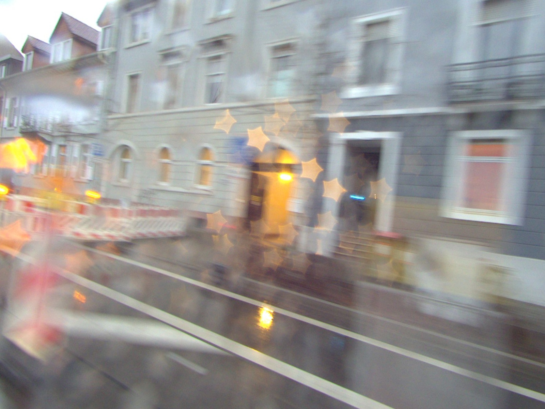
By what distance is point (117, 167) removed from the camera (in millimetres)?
18208

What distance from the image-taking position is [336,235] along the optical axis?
1135cm

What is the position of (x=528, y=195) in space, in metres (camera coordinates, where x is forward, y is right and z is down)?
(8.34, 6.34, -0.21)

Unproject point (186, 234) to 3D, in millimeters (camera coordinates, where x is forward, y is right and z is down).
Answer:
(11901, -3050, 1021)

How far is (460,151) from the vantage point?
9.26 meters

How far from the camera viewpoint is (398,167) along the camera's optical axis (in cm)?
1010

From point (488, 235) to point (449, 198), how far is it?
1.32 meters

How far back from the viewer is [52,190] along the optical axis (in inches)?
108

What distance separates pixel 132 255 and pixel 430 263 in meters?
8.29

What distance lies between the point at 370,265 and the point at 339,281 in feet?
10.3

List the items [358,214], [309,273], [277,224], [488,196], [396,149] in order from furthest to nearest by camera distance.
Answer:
[277,224] → [358,214] → [396,149] → [488,196] → [309,273]

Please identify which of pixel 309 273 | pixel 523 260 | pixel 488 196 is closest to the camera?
pixel 309 273

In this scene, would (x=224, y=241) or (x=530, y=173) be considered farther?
(x=224, y=241)

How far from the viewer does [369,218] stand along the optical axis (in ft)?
38.6

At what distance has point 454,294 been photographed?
5855mm

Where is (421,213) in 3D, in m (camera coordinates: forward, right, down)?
(9.63, 4.28, 0.25)

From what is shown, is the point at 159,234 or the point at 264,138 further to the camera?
the point at 264,138

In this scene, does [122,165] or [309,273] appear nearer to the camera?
[309,273]

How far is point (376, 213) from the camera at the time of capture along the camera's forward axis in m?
11.7

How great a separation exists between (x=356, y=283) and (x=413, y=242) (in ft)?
9.36

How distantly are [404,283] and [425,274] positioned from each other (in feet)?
1.62

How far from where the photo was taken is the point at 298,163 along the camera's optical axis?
469 inches

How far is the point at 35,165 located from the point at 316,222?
70.3 feet
